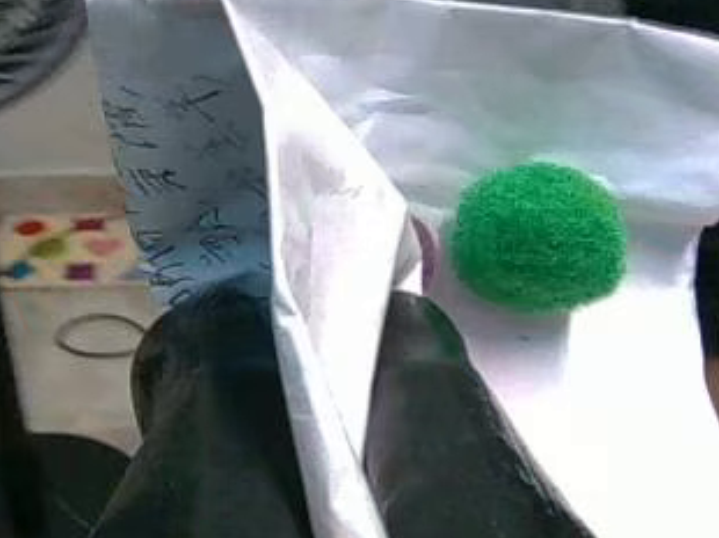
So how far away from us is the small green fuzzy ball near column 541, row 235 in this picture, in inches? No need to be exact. Close to 4 in.
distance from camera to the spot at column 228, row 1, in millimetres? Around 81 mm.
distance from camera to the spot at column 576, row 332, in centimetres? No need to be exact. 12 cm, roughly.
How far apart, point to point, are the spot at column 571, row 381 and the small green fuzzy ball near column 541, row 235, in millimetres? I get 23 mm.
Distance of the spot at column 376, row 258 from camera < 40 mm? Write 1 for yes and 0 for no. 0
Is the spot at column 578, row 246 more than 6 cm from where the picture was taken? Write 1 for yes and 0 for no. 1
